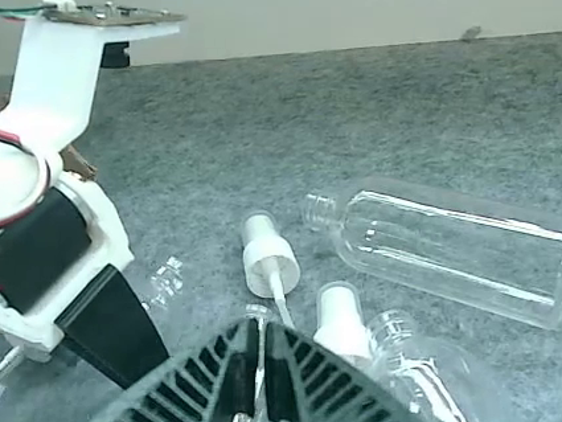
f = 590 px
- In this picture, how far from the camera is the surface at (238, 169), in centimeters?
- Around 33.7 cm
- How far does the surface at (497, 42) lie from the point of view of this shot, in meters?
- Around 0.387 m
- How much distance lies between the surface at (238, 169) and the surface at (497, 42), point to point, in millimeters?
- Around 193 mm
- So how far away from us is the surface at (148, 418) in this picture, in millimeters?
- Around 96 mm
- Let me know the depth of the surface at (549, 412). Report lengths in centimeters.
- Around 19.5 cm
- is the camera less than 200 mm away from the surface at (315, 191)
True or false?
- False
